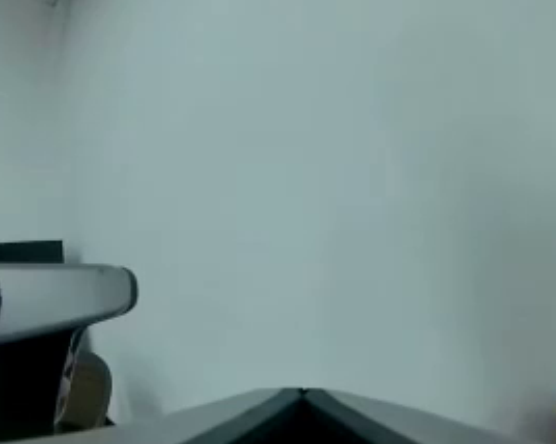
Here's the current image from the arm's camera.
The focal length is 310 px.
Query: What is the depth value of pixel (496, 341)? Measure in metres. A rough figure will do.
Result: The depth is 0.38 m.
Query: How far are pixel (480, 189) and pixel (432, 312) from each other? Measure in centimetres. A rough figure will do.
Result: Estimated: 20 cm.
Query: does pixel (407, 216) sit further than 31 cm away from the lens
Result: Yes.
